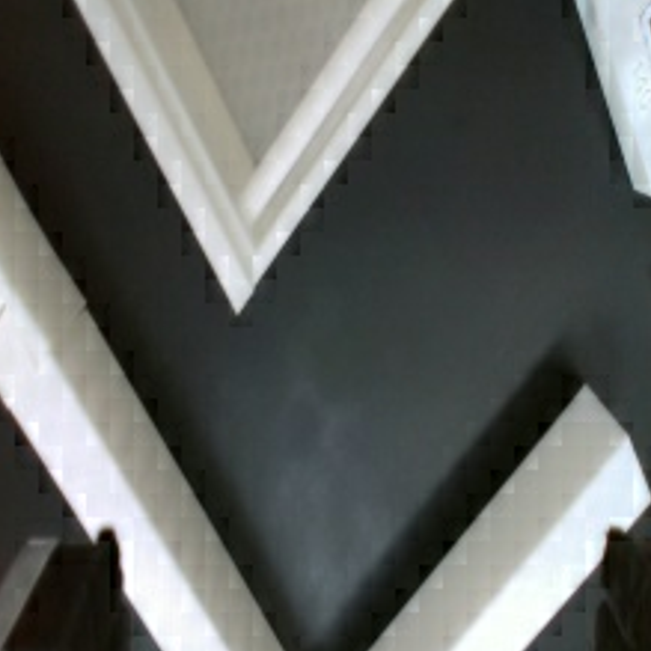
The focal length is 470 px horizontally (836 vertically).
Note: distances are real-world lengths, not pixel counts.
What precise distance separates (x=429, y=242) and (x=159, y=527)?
0.124 metres

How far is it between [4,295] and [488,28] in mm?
182

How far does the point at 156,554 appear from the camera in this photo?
180 mm

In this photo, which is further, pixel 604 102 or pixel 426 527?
pixel 426 527

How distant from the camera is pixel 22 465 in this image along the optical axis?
203 mm

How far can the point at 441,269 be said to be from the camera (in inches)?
7.66

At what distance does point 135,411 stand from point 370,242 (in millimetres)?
103

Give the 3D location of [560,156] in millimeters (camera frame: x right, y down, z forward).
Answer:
(94, -38, 188)

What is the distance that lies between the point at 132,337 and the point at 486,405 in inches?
5.97

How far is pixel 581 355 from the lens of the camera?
20.3 cm

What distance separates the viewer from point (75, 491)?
0.173 meters

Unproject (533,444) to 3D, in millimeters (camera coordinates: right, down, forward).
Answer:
(93, 30, 209)

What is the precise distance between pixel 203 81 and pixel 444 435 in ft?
0.423

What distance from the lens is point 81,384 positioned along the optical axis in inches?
6.83

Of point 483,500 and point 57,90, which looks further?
point 483,500

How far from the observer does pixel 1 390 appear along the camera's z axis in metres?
0.166

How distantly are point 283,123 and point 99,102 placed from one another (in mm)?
70

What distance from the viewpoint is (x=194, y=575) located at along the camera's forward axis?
0.188m

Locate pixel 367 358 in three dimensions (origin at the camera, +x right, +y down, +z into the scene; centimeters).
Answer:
(1.8, 0.8, 20.0)

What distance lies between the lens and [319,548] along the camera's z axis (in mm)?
215
